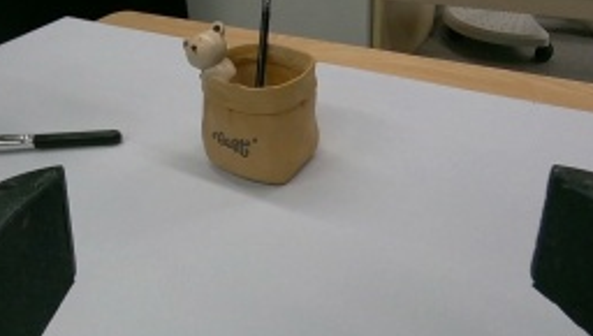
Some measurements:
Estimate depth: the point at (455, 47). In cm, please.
197.8 centimetres
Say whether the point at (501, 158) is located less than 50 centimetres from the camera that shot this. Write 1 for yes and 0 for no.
1
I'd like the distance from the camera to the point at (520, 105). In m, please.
0.422 metres
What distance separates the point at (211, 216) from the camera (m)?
0.328 metres
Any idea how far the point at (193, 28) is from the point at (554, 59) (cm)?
160.2 centimetres
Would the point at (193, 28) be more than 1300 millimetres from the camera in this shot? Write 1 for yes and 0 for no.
0
